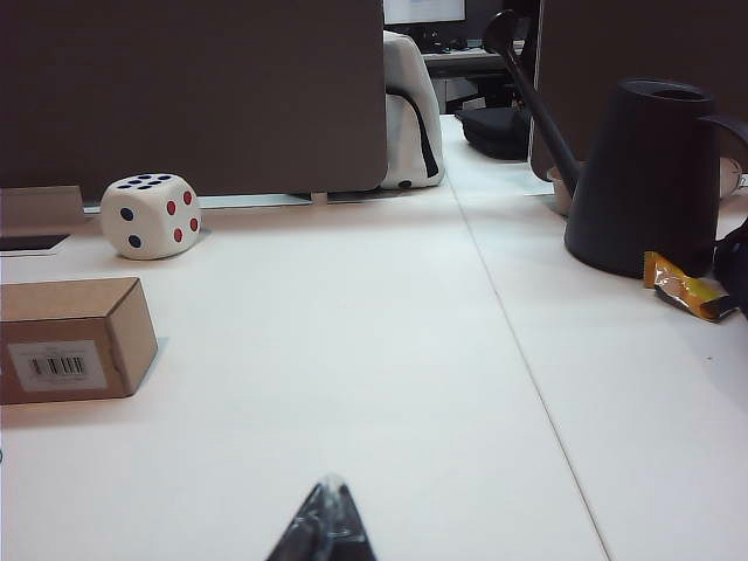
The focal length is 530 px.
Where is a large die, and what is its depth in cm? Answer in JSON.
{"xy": [149, 209], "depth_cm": 58.6}
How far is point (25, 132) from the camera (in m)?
0.723
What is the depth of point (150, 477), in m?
0.318
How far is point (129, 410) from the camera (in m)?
0.375
